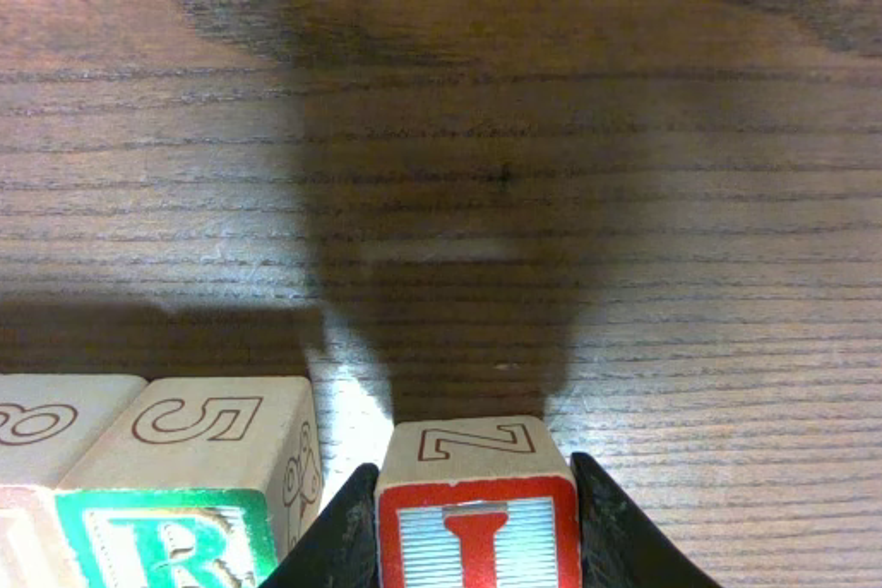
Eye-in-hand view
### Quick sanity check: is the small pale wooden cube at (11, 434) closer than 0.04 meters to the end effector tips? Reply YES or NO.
NO

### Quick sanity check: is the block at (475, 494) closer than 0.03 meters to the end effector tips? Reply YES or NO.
YES

